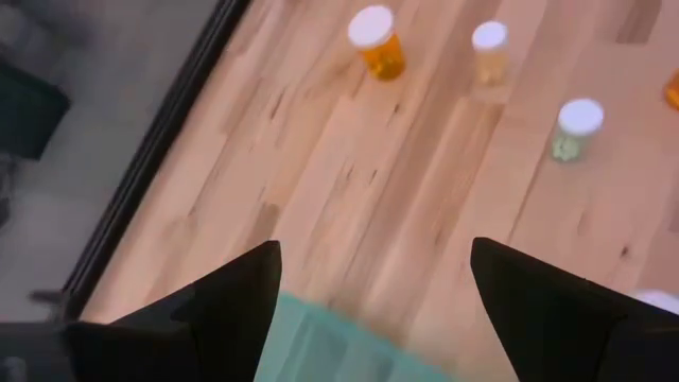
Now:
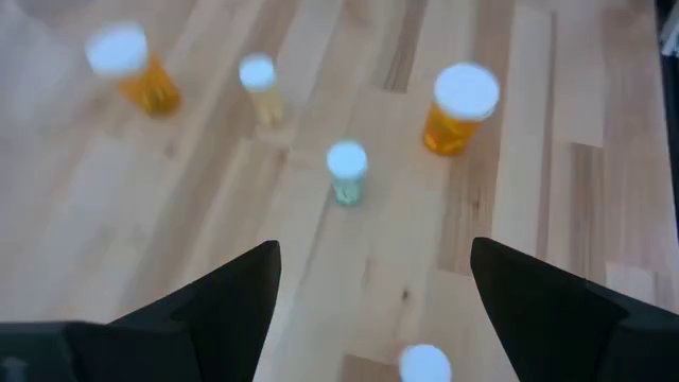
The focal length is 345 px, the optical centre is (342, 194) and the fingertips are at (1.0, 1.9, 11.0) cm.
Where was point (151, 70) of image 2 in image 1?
[389, 41]
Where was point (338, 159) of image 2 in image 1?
[572, 116]
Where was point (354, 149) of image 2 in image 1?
[589, 105]
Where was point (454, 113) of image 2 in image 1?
out of view
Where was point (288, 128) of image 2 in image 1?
[504, 86]
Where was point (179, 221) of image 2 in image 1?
[405, 168]
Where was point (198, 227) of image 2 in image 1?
[420, 175]
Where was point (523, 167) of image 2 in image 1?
out of view
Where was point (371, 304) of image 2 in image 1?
[584, 257]
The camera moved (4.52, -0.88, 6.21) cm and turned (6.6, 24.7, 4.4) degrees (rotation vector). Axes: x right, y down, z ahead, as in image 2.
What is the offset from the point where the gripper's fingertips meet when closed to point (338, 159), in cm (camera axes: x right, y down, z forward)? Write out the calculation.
In image 1: (572, 116)
Lens distortion: small
Corrected for the turn = (572, 116) rotated by (-6.6, -24.7, -4.4) degrees = (391, 157)
Parallax in x = 391 - 338 = 53 px
Pixels from centre = 391 - 342 = 49 px
Depth = (focal length * move right - pixels from centre * move ahead) / parallax = (345 * 4.52 - 49 * 6.21) / 53 = (1559.4 - 304.29) / 53 = 1255.11 / 53 = 23.7 cm
Right of the camera = (x - centre x) * depth / focal length = (338 - 342) * 23.7 / 345 = -0.3 cm
Down from the camera = (y - centre y) * depth / focal length = (159 - 194) * 23.7 / 345 = -2.4 cm
From the fingertips = (right, down, depth) - fingertips = (-0.3, -2.4, 23.7) - (1.0, 1.9, 11.0) = (-1.3, -4.3, 12.7) cm
Between the fingers? no
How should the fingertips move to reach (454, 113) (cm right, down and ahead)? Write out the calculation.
In image 1: out of view, so can't triangulate
Depth by eye: about 23.8 cm
Right of the camera = (x - centre x) * depth / focal length = (454 - 342) * 23.8 / 345 = 7.7 cm
Down from the camera = (y - centre y) * depth / focal length = (113 - 194) * 23.8 / 345 = -5.6 cm
From the fingertips = (right, down, depth) - fingertips = (7.7, -5.6, 23.8) - (1.0, 1.9, 11.0) = (6.7, -7.5, 12.8) cm
Between the fingers? no
